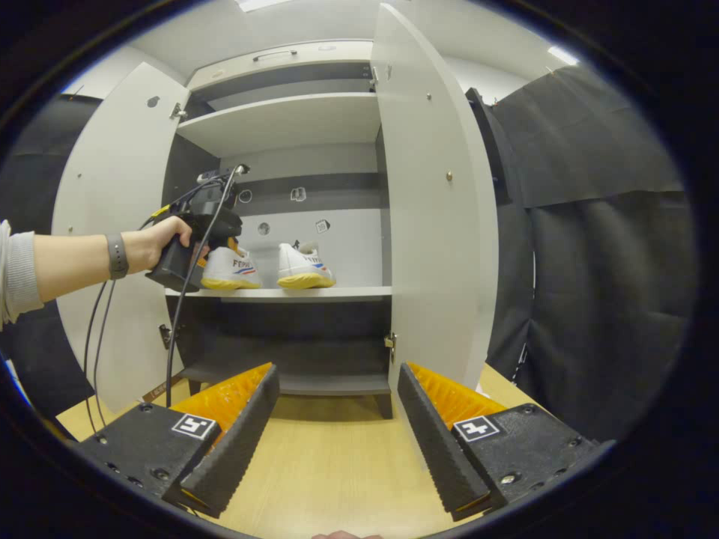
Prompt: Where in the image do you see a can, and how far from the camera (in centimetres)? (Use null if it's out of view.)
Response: null

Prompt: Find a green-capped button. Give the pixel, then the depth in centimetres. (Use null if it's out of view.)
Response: null

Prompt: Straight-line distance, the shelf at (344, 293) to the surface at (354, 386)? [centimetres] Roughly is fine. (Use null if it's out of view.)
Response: roughly 20 cm

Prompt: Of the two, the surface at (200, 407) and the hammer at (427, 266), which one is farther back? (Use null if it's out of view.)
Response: null

